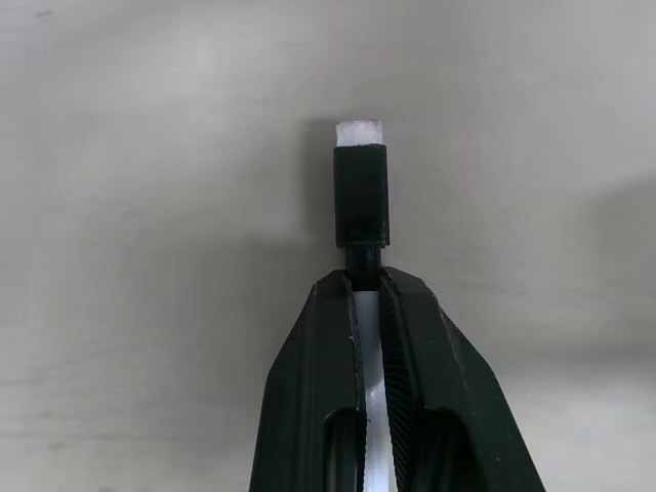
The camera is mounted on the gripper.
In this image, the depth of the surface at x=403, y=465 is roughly 7 cm.
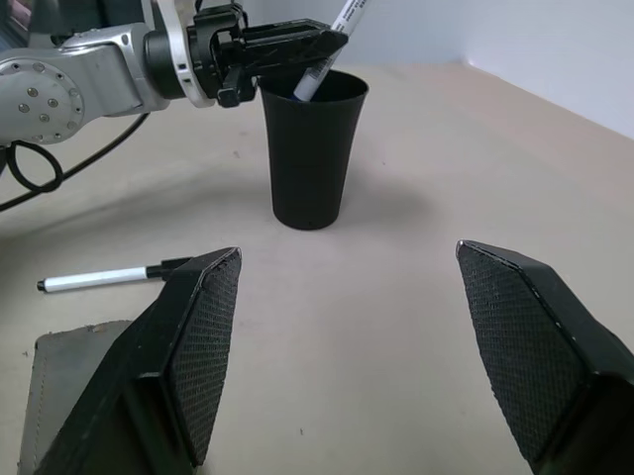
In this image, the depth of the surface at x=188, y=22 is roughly 25 cm.
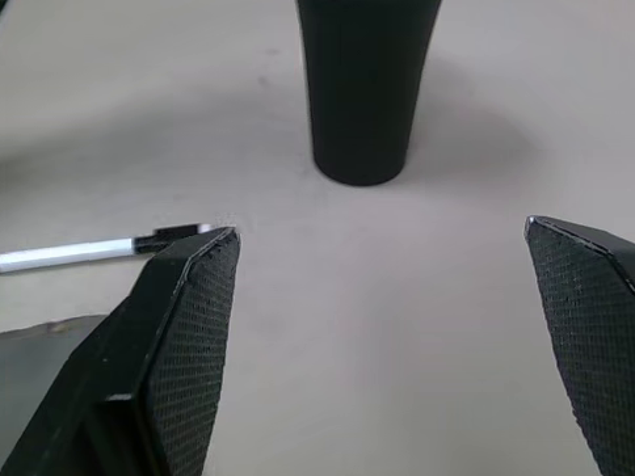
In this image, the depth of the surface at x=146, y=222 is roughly 27 cm.
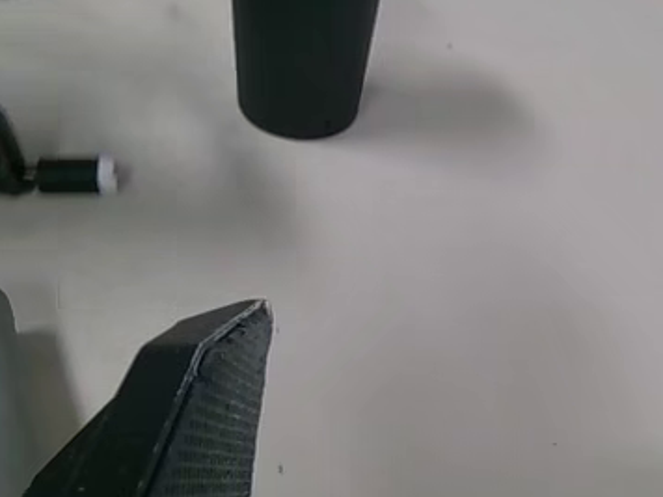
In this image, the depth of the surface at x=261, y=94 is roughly 31 cm.
